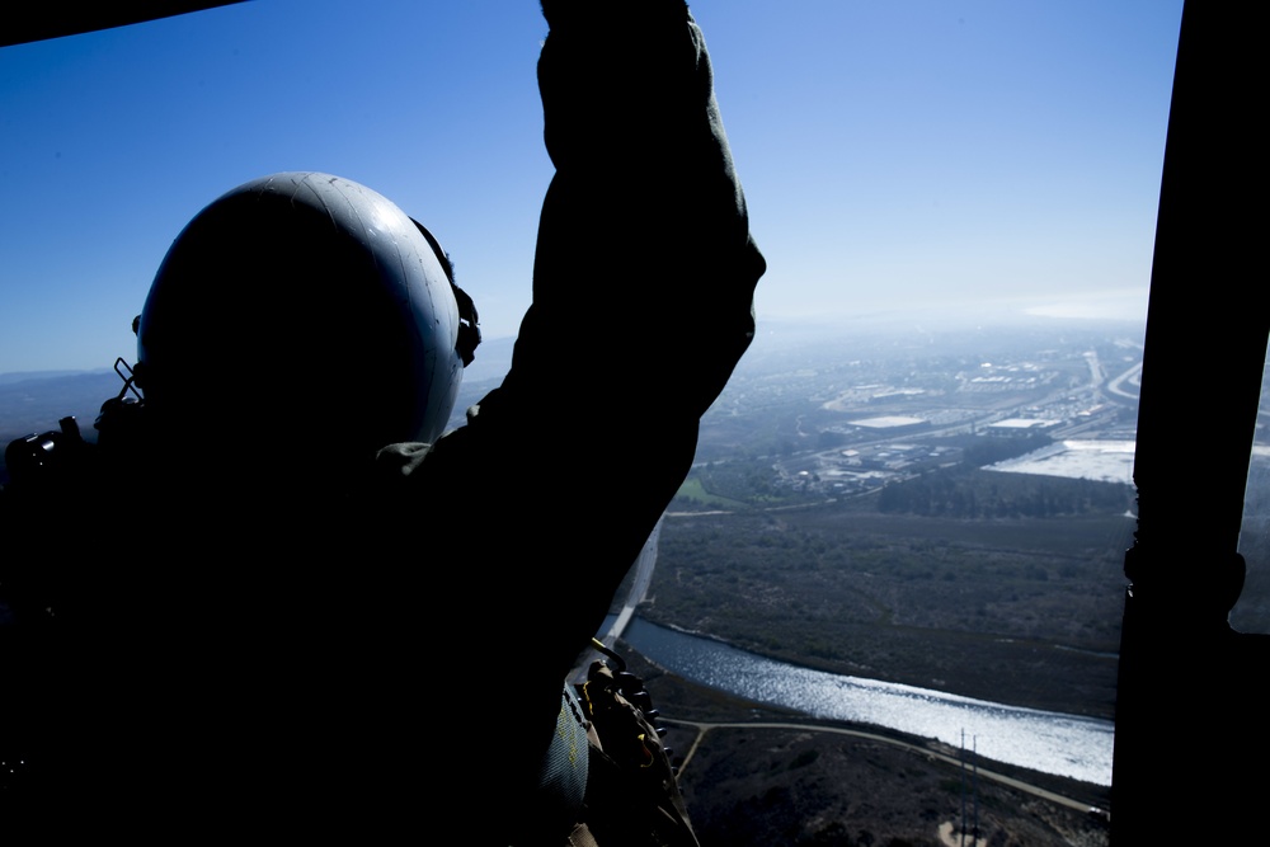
- dist pixel x=1261, y=606 to the flight helmet located at x=304, y=323 (inches)? Tell me briefly.
- Close to 25.5 inches.
- Which is nearer in depth, the flight helmet or pixel x=570, y=565? Tell me briefly.
- Pixel x=570, y=565, by the look of it.
- From where the camera sits, does pixel x=1261, y=606 lie nearer than pixel x=292, y=241?
- Yes.
- How far is pixel x=274, y=462 from me, looking through this camera (inches)? Tell me briefly.
- Maybe 21.3 inches.
- Please determine how far apart pixel x=274, y=462 and pixel x=570, y=565 are. Give it in inches. Tell me briefly.
- Estimated: 9.9 inches.
